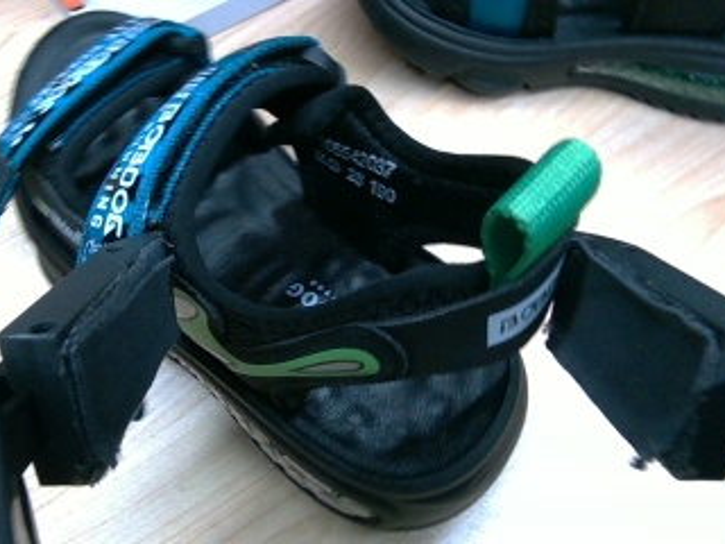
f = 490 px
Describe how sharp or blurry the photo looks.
Slightly blurry and soft
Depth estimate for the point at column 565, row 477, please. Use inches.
5.8 inches
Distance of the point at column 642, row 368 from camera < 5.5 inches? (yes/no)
yes
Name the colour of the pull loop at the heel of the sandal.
The pull loop at the heel is green.
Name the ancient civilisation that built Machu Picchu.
The Inca
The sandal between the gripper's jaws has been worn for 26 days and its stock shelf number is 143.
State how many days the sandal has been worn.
26 days
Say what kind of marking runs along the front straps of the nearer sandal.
Pale printed lettering
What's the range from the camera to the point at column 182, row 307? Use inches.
3.6 inches
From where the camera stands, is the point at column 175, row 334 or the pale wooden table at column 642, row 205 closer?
the point at column 175, row 334
